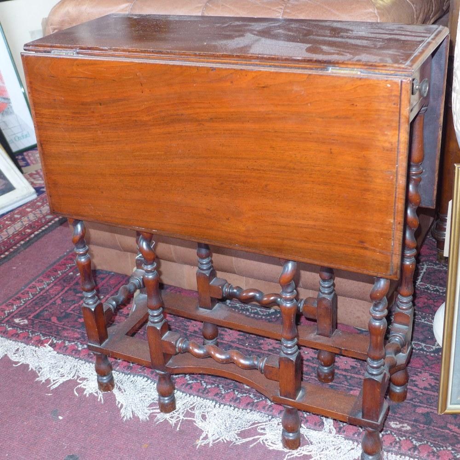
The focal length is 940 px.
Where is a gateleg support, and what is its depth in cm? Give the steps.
Position in the image: (409, 259)
Opposite edges: (397, 401), (422, 109)
Apparent size = √((422 - 397)² + (401 - 109)²) = 293 px
True size ≈ 61.0 cm
Depth = focal length × true size / apparent size = 940 × 61.0 / 293 = 195.7 cm
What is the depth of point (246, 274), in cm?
231.5
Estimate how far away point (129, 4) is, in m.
2.37
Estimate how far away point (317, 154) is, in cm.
166.6
